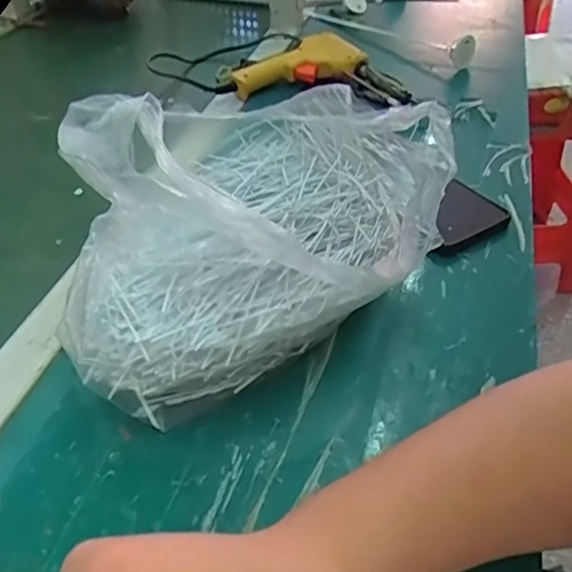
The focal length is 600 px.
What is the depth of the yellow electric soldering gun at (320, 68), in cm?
67.7
